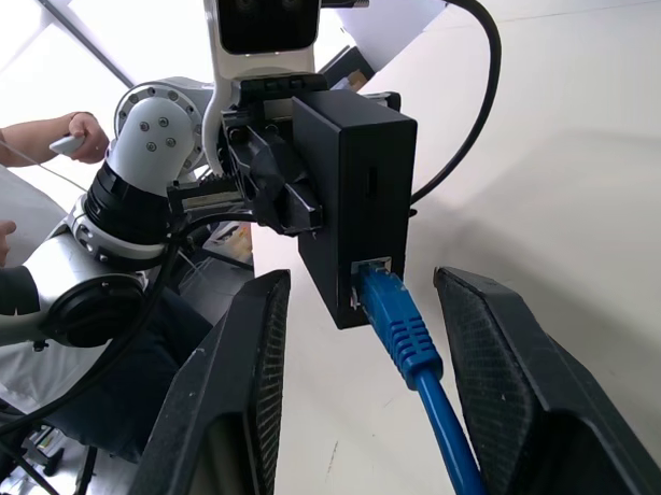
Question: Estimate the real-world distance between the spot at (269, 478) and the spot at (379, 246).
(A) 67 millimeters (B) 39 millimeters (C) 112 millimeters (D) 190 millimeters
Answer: (A)

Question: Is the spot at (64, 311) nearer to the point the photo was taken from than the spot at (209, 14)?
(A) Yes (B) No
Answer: (B)

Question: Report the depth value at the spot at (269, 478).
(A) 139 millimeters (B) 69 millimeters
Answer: (B)

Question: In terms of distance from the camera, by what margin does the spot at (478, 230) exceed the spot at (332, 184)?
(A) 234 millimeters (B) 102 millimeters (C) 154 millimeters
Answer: (C)

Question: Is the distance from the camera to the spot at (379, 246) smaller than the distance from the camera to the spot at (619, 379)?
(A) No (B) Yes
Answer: (B)

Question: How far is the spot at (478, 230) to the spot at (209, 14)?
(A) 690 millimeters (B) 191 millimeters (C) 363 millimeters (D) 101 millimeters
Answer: (B)

